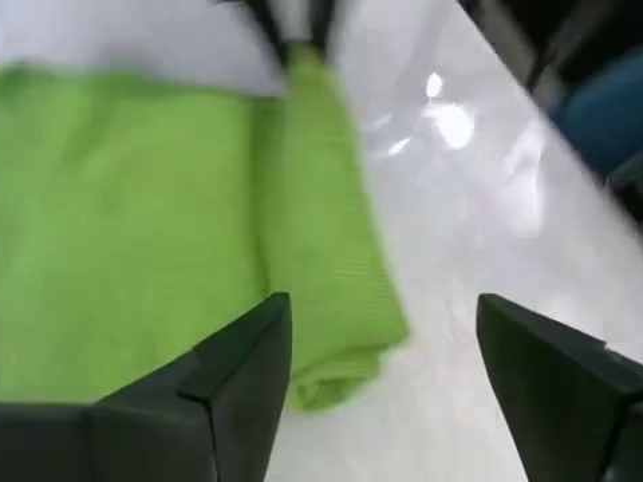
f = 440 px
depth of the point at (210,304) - 6.9 inches
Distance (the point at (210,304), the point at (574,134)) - 11.5 inches
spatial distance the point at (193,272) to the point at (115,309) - 1.2 inches
